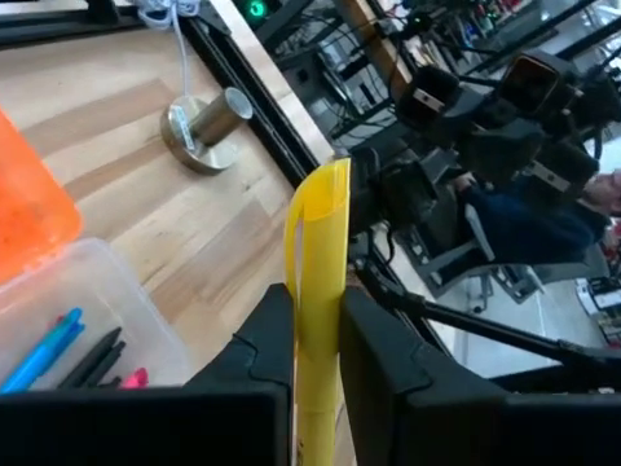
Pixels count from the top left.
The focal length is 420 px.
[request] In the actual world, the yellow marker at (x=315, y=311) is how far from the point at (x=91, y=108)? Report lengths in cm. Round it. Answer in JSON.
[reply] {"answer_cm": 39}
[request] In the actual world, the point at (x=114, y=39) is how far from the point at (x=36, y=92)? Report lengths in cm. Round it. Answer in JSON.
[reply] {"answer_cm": 14}
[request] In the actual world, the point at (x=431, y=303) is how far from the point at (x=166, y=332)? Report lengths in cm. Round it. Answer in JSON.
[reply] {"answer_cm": 43}
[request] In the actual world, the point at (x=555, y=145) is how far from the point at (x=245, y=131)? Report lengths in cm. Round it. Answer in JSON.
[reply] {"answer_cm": 37}
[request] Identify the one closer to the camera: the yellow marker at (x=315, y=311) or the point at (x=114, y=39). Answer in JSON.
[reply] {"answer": "yellow marker at (x=315, y=311)"}
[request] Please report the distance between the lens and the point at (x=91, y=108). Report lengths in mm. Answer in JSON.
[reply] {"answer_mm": 391}
